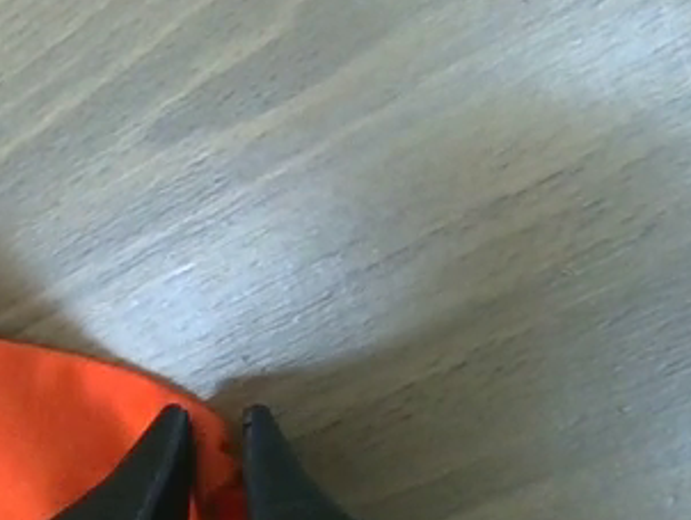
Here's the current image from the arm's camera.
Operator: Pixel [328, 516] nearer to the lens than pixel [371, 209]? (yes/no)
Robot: yes
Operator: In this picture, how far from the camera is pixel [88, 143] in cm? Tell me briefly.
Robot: Looks like 15.3 cm.
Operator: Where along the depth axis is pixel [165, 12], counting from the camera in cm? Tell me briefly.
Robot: Estimated at 14.9 cm.
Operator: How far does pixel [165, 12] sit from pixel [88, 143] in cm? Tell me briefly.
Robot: I get 2.6 cm.
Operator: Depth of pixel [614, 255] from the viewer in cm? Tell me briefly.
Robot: 13.8 cm, roughly.
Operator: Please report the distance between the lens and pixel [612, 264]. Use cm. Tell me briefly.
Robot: I'd estimate 13.8 cm.
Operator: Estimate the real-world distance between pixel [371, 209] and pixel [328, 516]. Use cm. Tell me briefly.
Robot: 6.0 cm or so.
